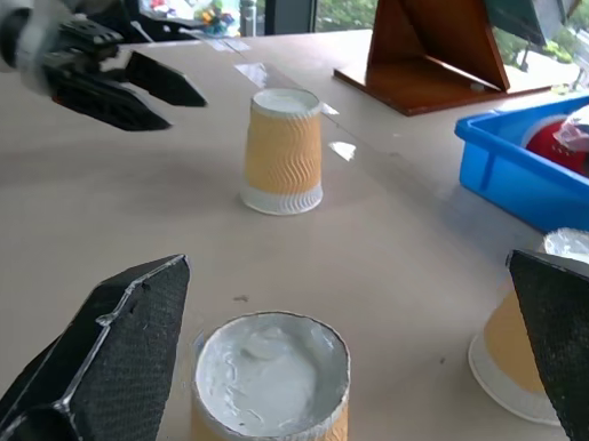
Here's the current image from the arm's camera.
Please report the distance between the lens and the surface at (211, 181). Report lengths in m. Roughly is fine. About 0.40 m from the camera.
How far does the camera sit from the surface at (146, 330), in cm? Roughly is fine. 8 cm or so.
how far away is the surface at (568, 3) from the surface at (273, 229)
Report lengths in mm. About 408 mm, straight-line.
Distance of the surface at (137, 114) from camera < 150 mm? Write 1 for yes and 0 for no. 0
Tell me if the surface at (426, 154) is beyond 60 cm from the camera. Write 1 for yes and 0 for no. 0
